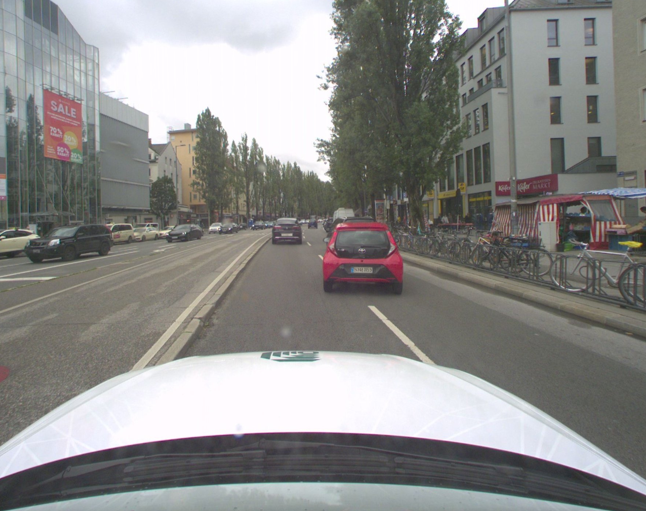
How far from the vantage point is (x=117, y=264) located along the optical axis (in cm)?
1196

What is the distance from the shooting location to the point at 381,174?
1219 inches

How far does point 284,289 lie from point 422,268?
5329 millimetres

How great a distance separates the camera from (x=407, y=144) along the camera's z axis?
26.0 m

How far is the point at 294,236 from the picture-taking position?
21071 millimetres

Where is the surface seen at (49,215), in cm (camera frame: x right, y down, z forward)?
(-2573, -366, 3054)

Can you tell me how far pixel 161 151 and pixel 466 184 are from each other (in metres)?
62.8

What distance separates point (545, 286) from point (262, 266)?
7.43m

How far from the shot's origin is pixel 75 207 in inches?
1408

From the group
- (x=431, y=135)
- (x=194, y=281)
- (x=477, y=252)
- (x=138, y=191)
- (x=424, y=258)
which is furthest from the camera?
(x=138, y=191)

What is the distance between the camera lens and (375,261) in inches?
282

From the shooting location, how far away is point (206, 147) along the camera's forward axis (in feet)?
229

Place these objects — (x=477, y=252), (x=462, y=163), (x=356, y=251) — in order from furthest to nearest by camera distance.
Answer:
(x=462, y=163) > (x=477, y=252) > (x=356, y=251)

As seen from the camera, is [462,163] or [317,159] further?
[462,163]

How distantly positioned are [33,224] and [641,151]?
4663 centimetres

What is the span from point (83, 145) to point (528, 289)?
145 ft

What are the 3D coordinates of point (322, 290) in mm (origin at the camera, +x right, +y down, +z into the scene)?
(-63, 700, 7542)

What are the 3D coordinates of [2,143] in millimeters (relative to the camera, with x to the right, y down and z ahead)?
(-28358, -9583, 27573)

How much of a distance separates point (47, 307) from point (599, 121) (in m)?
40.8

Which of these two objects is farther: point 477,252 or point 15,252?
point 15,252

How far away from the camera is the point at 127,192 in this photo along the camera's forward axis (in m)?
52.0

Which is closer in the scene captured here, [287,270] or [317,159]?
[287,270]

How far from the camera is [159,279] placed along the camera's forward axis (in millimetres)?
8334
